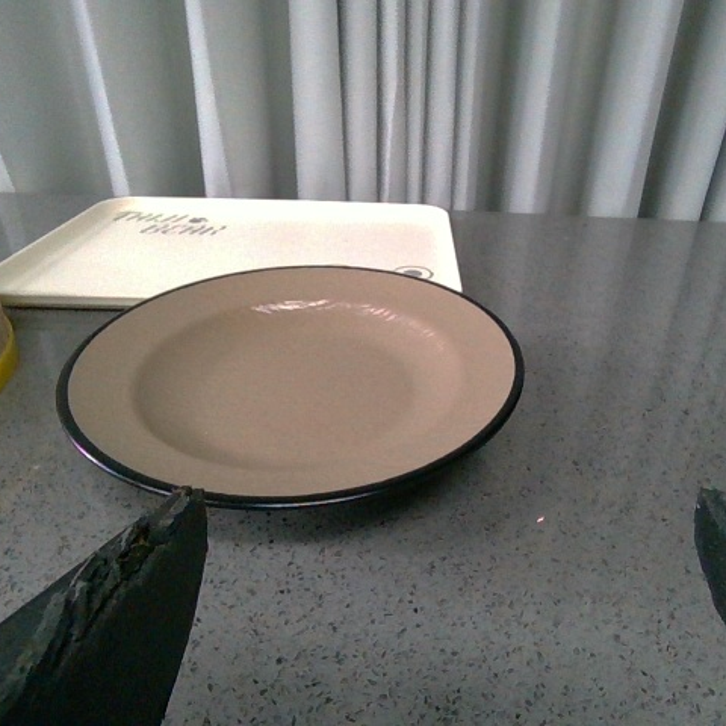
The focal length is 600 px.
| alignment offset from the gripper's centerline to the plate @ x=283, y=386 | 6.9 centimeters left; 11.1 centimeters down |
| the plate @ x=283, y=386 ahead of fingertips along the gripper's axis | 21.9 centimeters |
